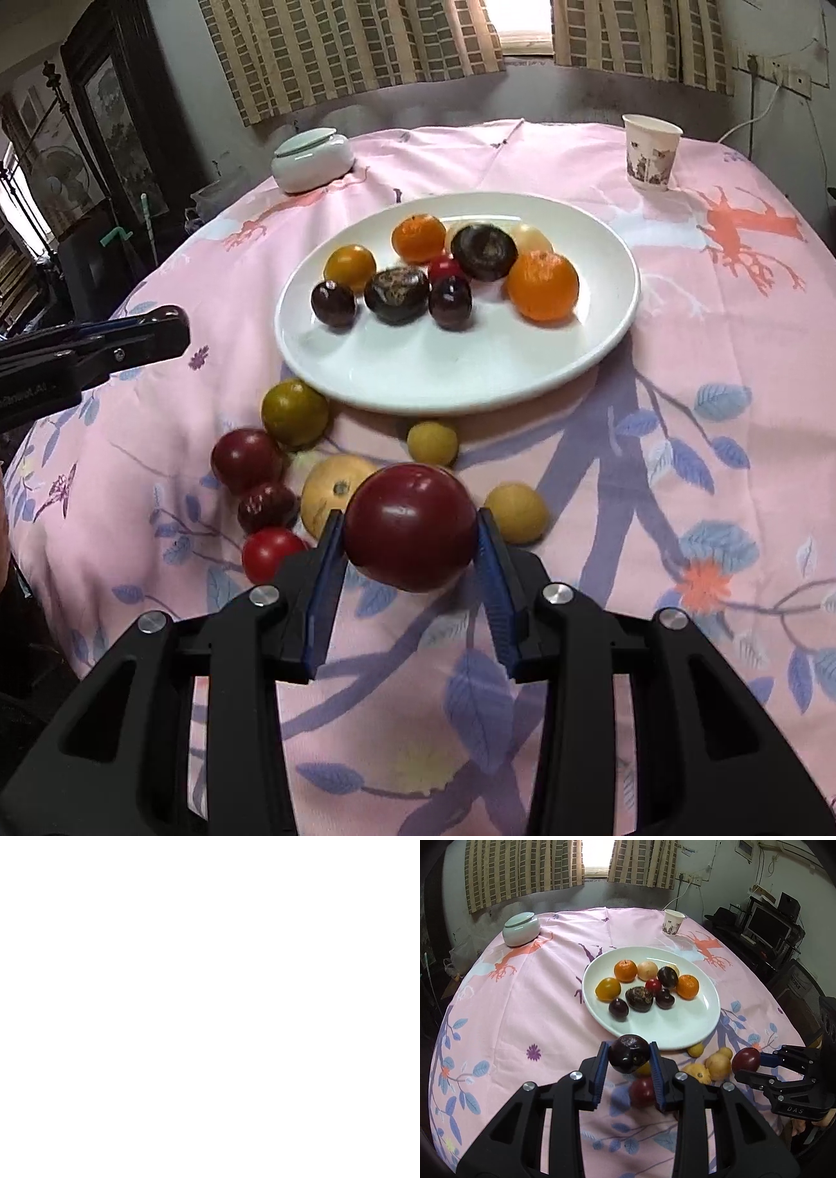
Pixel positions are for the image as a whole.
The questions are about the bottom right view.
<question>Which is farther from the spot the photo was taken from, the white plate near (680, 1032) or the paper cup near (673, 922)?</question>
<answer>The paper cup</answer>
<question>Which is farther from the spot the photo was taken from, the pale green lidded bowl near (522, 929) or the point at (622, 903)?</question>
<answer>The point at (622, 903)</answer>
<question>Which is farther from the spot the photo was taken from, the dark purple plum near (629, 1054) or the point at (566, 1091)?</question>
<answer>The dark purple plum near (629, 1054)</answer>
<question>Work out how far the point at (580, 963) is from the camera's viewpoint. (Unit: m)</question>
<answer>0.349m</answer>
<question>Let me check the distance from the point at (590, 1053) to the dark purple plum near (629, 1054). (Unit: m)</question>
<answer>0.122m</answer>
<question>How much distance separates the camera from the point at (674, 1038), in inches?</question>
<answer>9.5in</answer>
